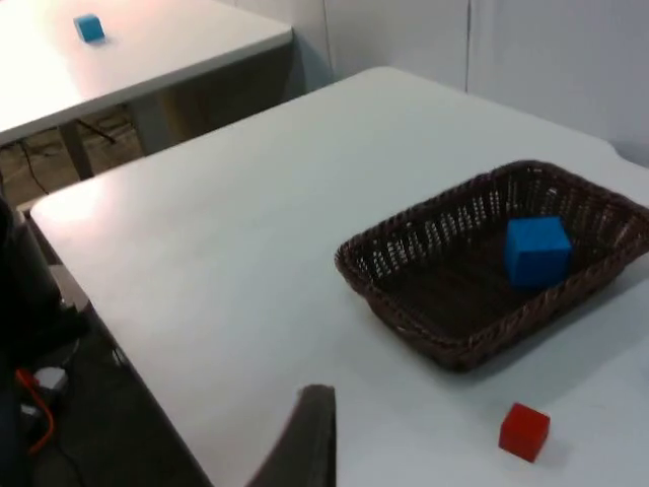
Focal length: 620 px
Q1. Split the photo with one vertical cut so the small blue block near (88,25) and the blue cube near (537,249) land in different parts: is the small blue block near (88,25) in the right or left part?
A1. Left.

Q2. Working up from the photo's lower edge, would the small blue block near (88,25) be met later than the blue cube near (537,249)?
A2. Yes.

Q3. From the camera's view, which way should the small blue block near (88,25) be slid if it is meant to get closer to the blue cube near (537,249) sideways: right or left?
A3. Right.

